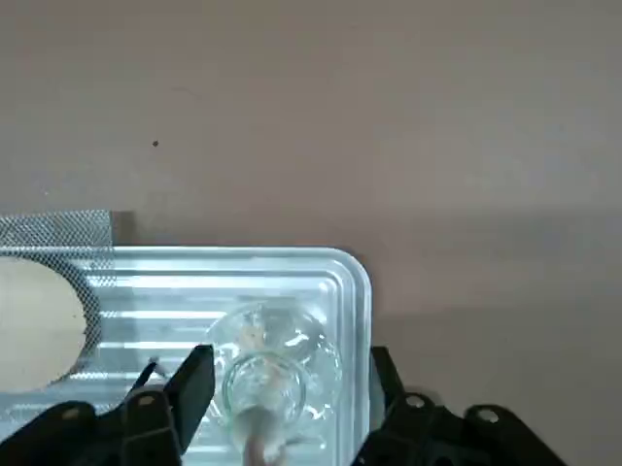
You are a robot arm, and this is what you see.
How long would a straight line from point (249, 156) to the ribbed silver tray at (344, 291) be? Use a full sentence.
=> The vector from point (249, 156) to the ribbed silver tray at (344, 291) has a length of 10.2 cm.
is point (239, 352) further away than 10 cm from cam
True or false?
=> True
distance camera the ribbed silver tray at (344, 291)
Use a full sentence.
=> From the lens, the ribbed silver tray at (344, 291) is about 23.5 cm away.
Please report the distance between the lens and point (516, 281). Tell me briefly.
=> The camera sees point (516, 281) at a depth of 24.1 cm.
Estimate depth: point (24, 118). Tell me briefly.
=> The distance between the lens and point (24, 118) is 22.9 cm.
